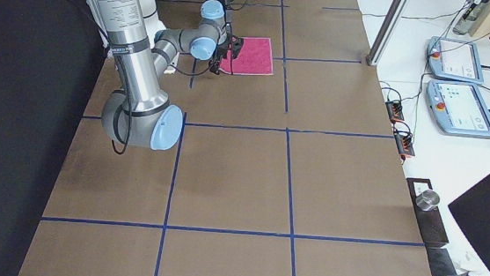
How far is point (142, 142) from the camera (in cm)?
82.8
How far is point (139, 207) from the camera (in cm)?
106.1
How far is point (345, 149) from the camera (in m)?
1.19
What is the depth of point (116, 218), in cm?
104.1
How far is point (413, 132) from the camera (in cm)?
132.6
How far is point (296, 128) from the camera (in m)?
1.25
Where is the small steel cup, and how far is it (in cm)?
(427, 200), 109.7 cm
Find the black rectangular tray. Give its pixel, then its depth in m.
(433, 230), 1.058 m
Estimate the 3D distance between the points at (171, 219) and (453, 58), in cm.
180.2
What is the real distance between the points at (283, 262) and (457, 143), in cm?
92.2
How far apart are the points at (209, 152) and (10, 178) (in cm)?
64.0
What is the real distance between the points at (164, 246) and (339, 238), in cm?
53.6
